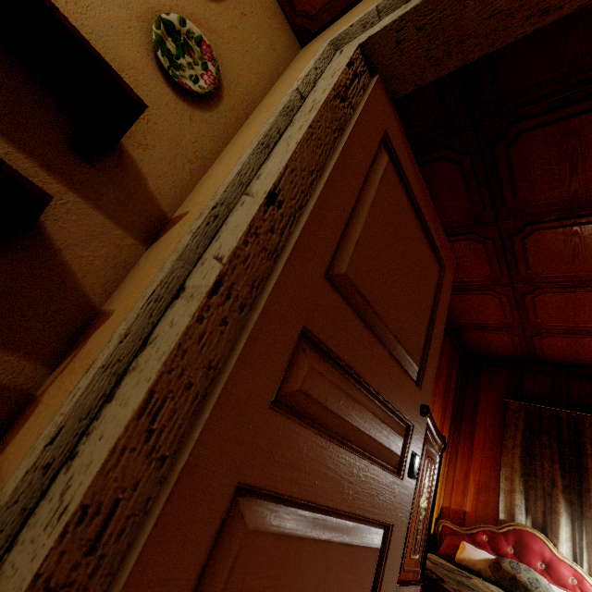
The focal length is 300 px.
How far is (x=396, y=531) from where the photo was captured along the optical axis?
110 centimetres

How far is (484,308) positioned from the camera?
3283 mm

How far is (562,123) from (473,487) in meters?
3.72

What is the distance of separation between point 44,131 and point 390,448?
1.57 metres

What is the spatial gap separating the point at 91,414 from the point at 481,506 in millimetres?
4273

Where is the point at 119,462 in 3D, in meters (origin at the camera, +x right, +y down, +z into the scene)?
(-0.28, 0.26, 0.47)

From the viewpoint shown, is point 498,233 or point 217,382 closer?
point 217,382

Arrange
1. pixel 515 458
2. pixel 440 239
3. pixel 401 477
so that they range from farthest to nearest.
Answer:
pixel 515 458 > pixel 440 239 > pixel 401 477

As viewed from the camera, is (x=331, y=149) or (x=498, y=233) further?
(x=498, y=233)

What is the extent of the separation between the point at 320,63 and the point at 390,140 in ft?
1.28

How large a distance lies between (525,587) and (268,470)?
10.7ft

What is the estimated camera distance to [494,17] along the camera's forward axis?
2.83ft

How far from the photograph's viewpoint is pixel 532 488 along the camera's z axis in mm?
3129

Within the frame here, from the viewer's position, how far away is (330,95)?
0.91 m

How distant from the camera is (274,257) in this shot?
73 centimetres

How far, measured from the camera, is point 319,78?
1.09 meters

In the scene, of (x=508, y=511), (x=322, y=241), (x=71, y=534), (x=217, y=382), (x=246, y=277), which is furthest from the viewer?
(x=508, y=511)

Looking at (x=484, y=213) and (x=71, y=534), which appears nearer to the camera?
(x=71, y=534)

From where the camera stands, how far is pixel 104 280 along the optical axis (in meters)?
1.03

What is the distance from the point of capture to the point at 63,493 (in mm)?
471

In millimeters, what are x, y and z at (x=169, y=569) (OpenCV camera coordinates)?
(-211, 457, 494)

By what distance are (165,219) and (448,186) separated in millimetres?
2039

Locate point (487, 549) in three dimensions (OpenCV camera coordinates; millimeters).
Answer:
(1934, 2558, 2982)
